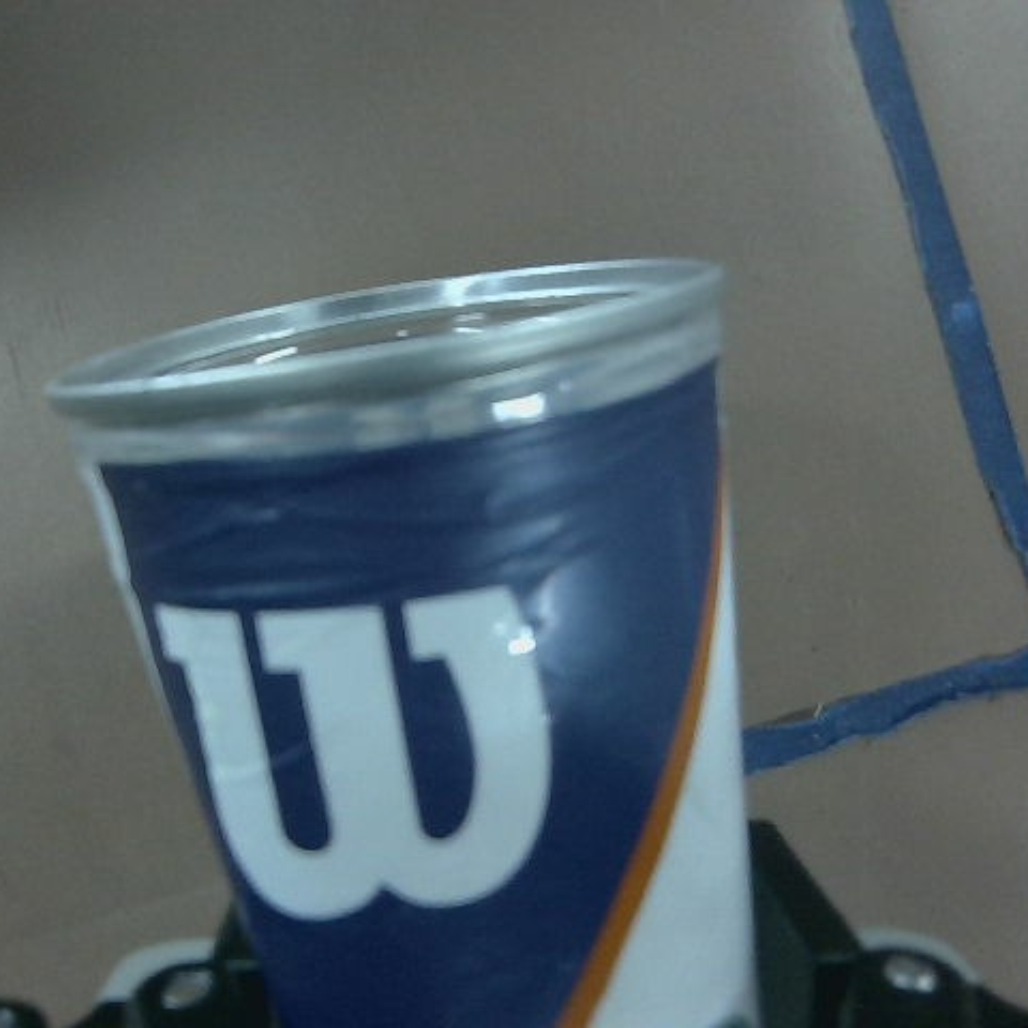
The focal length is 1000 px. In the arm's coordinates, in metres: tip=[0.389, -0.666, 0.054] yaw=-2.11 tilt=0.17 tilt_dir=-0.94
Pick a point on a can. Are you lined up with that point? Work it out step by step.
Can: pixel (414, 519)
Spot straight below the gripper: (512, 872)
Offset right in the image: about -0.017 m
Offset up in the image: about 0.054 m
Image right, in the arm's axes = (cos(yaw), sin(yaw)) = (cos(-2.11), sin(-2.11)) = (-0.513, -0.858)
Image up, in the arm's axes = (-sin(yaw), cos(yaw)) = (0.858, -0.513)
Move = offset right * image right + offset up * image up = -0.017 * (-0.513, -0.858) + 0.054 * (0.858, -0.513) = (0.055, -0.013) m
New position = tip + move = (0.389, -0.666) + (0.055, -0.013) = (0.444, -0.679) m
Length of the move = sqrt(0.055^2 + (-0.013)^2) = 0.057 m
Lined up (within 0.02 m)? 0.057 >= 0.02, so no
